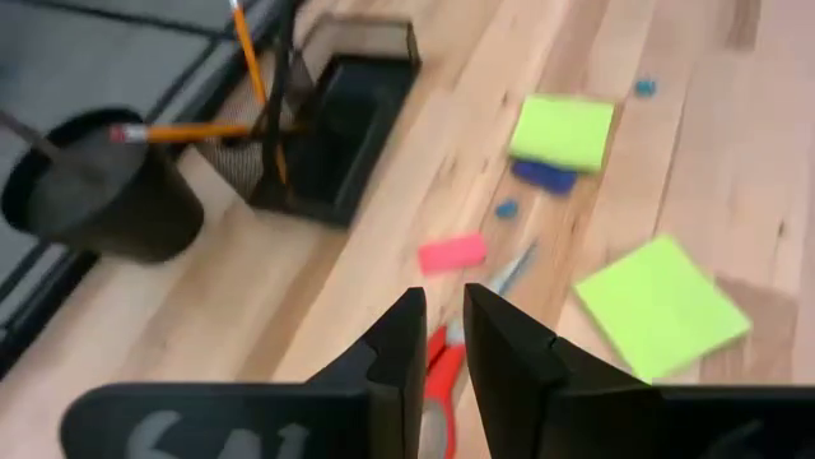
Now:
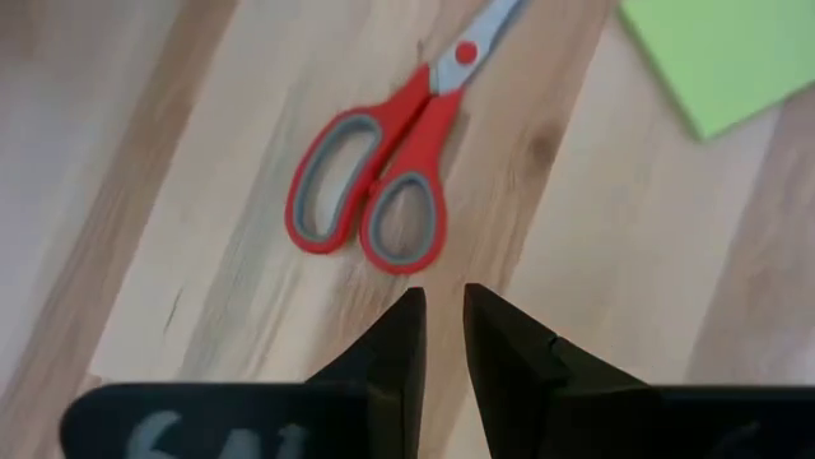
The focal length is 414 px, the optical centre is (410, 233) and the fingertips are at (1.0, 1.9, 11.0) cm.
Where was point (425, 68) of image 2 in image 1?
[444, 326]
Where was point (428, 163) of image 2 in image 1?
[443, 395]
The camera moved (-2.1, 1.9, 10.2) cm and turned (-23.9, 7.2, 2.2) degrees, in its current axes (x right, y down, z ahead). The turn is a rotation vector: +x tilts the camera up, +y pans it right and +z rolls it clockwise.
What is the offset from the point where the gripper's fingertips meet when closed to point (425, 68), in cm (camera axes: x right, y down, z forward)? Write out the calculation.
In image 1: (444, 326)
Lens distortion: small
Without the rotation = (444, 326) rotated by (23.9, -7.2, -2.2) degrees = (391, 150)
Parallax in y = 150 - 68 = 82 px
Pixels from centre = 150 - 233 = -83 px
Depth = (focal length * move down - pixels from centre * move ahead) / parallax = (414 * 1.9 - (-83) * 10.2) / 82 = (786.6 - (-846.6)) / 82 = 1633.2 / 82 = 19.9 cm
Right of the camera = (x - centre x) * depth / focal length = (425 - 410) * 19.9 / 414 = 0.7 cm
Down from the camera = (y - centre y) * depth / focal length = (68 - 233) * 19.9 / 414 = -7.9 cm
Offset = (right, down, depth) - fingertips = (0.7, -7.9, 19.9) - (1.0, 1.9, 11.0) = (-0.3, -9.8, 8.9) cm
Between the fingers? no
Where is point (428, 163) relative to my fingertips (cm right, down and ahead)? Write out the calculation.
In image 1: (443, 395)
Lens distortion: small
Without the rotation = (443, 395) rotated by (23.9, -7.2, -2.2) degrees = (392, 214)
Parallax in y = 214 - 163 = 51 px
Pixels from centre = 214 - 233 = -19 px
Depth = (focal length * move down - pixels from centre * move ahead) / parallax = (414 * 1.9 - (-19) * 10.2) / 51 = (786.6 - (-193.8)) / 51 = 980.4 / 51 = 19.2 cm
Right of the camera = (x - centre x) * depth / focal length = (428 - 410) * 19.2 / 414 = 0.8 cm
Down from the camera = (y - centre y) * depth / focal length = (163 - 233) * 19.2 / 414 = -3.2 cm
Offset = (right, down, depth) - fingertips = (0.8, -3.2, 19.2) - (1.0, 1.9, 11.0) = (-0.2, -5.1, 8.2) cm
Between the fingers? no
